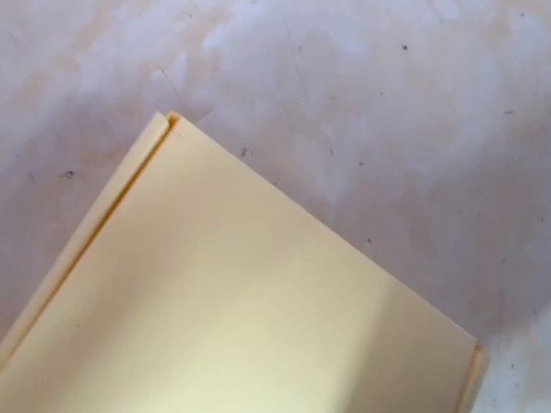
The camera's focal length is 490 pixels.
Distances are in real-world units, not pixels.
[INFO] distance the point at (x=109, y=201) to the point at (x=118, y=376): 52 mm
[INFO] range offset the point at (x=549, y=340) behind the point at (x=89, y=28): 50 mm
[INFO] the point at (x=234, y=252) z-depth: 169 mm
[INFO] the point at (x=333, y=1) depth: 252 mm
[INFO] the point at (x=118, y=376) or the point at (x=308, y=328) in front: the point at (x=118, y=376)
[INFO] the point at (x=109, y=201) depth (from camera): 159 mm
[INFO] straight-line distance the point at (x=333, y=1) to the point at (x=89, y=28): 122 mm
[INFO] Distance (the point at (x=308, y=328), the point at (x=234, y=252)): 36 mm
